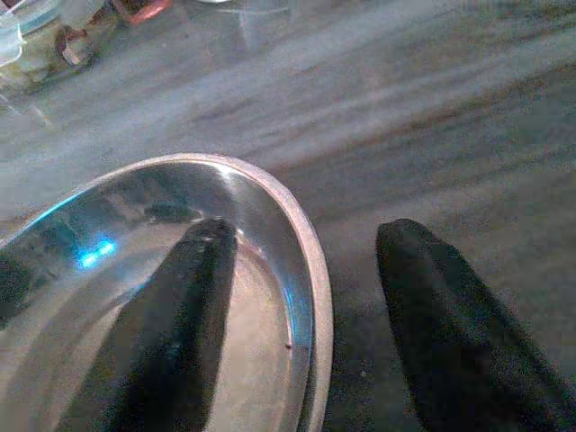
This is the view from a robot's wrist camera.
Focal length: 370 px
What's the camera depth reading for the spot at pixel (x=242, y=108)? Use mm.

about 192 mm

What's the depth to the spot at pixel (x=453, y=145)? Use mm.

about 129 mm

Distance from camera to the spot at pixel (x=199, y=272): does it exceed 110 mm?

nope

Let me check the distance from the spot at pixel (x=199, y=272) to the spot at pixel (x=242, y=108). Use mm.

about 139 mm

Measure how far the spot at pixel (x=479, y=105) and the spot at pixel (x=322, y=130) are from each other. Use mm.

about 61 mm

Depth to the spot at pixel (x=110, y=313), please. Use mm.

about 164 mm

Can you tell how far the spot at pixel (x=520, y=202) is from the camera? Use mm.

about 106 mm

